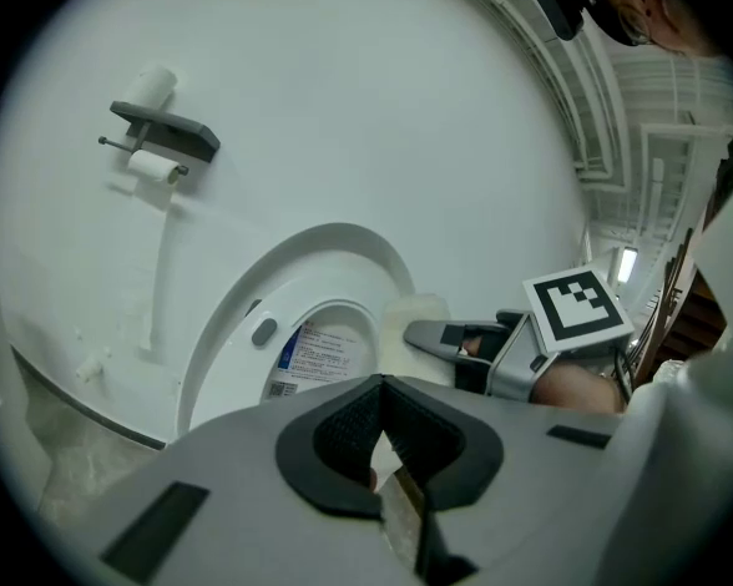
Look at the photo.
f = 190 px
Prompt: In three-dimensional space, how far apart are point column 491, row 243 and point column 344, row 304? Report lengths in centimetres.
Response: roughly 68.1 centimetres

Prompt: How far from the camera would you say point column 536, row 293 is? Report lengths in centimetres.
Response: roughly 10.8 centimetres

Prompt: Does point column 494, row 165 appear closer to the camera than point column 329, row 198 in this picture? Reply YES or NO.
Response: NO

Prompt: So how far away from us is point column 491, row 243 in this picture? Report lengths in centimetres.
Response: roughly 64.8 centimetres

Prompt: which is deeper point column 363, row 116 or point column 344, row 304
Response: point column 363, row 116

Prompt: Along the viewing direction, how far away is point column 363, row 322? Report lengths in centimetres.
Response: roughly 34.7 centimetres

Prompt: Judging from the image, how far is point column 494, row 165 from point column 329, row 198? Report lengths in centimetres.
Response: roughly 65.8 centimetres

